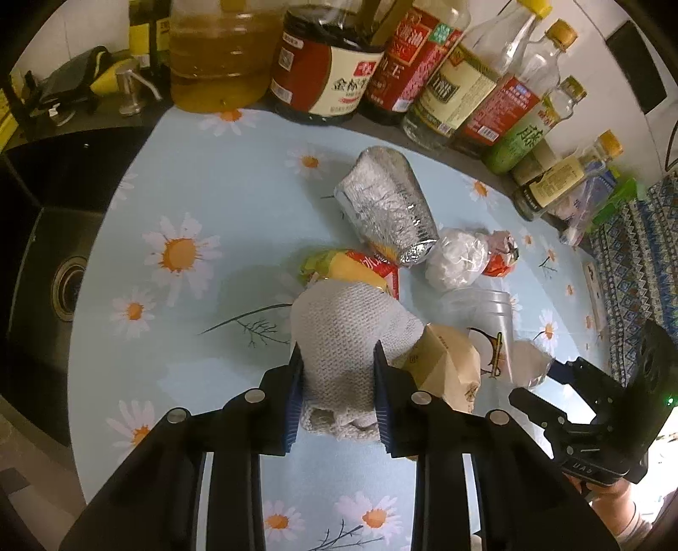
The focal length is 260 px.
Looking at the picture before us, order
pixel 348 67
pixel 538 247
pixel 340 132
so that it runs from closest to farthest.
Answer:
pixel 348 67 < pixel 340 132 < pixel 538 247

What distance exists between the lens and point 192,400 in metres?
0.135

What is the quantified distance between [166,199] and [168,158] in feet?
0.153

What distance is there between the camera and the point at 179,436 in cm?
5.4

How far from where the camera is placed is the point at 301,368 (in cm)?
10.0

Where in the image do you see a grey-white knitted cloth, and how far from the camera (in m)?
[343, 335], 0.100 m

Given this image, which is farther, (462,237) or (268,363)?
(462,237)

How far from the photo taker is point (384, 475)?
0.155m

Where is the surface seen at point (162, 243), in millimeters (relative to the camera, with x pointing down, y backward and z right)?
(-29, -156, -128)

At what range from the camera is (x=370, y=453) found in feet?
0.519

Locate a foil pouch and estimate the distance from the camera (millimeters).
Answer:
(388, 208), 162 millimeters

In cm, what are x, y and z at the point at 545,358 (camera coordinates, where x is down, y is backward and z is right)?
(6.5, -16.7, 17.7)

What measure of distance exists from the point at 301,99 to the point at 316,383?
235 millimetres

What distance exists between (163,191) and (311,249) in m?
0.131

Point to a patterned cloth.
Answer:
(635, 263)

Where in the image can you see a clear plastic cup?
(493, 321)

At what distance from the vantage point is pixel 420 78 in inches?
7.71

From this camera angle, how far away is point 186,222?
0.542 ft

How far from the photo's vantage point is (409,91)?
0.702ft

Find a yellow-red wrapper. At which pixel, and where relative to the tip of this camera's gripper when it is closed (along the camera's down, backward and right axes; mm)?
(351, 271), offset (-42, -39, 7)

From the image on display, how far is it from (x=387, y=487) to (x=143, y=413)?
7.16 inches

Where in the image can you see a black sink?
[46,263]

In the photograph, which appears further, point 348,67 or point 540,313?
point 540,313
